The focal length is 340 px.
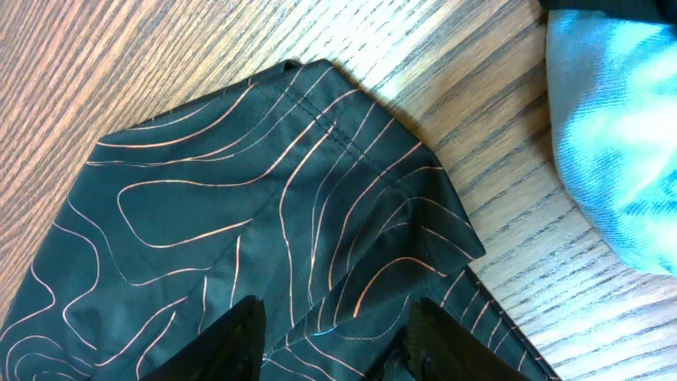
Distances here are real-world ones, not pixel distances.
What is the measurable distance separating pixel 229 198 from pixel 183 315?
81mm

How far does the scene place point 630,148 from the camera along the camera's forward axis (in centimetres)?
9.6

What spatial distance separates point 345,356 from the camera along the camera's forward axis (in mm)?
165

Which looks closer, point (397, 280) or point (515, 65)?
point (515, 65)

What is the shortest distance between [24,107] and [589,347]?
0.284 meters

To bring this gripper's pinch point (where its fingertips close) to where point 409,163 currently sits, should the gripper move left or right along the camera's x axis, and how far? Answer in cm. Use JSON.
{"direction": "right", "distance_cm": 2.8}

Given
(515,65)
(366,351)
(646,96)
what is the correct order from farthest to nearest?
(366,351) > (515,65) > (646,96)

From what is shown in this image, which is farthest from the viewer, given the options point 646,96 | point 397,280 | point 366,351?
point 366,351

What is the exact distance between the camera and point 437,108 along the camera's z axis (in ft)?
0.412

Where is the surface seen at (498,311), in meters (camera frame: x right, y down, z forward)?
(0.068, 0.051, 0.141)

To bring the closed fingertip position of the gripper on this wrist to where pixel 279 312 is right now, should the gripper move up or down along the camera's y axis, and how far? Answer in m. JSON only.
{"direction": "down", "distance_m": 0.024}

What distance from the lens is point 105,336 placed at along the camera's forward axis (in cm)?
20.4

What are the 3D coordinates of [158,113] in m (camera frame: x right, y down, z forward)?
(-0.081, -0.034, 0.156)

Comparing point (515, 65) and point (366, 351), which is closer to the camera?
point (515, 65)

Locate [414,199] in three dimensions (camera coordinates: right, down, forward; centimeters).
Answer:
(3.0, 0.4, 13.2)

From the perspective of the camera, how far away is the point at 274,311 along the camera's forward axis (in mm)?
164

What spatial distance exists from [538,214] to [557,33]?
0.204ft

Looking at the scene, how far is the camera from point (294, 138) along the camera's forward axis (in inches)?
5.34

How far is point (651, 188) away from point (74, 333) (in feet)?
0.953

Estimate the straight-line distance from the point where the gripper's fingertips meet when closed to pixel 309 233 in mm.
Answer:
56

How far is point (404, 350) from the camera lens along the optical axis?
0.155m

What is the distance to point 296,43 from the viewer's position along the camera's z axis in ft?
0.431

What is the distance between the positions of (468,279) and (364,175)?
6.1 cm

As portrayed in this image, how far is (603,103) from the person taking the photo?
3.66 inches

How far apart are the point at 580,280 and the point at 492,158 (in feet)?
0.195

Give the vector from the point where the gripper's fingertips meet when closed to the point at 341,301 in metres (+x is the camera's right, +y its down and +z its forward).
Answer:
(0.003, 0.015, 0.057)

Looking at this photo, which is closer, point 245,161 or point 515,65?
point 515,65
